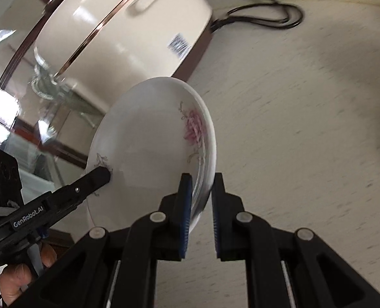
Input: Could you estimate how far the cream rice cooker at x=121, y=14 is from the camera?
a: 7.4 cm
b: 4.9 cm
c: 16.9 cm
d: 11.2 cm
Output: c
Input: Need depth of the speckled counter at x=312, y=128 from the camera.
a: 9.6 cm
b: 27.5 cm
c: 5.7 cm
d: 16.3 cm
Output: d
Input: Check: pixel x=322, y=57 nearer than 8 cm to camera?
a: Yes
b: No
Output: b
